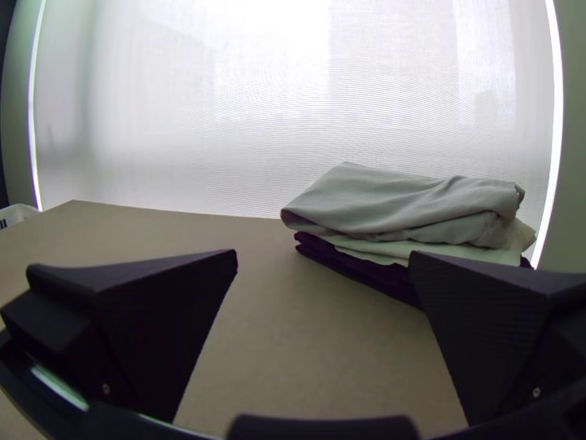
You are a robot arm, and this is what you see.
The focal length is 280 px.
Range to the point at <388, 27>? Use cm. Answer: 46.6cm
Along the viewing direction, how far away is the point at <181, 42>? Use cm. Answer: 56.0cm
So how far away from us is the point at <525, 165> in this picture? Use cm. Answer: 49.9cm
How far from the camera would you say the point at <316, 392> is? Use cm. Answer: 19.9cm
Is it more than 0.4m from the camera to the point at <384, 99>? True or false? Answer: True
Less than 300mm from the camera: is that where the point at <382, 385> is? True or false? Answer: True
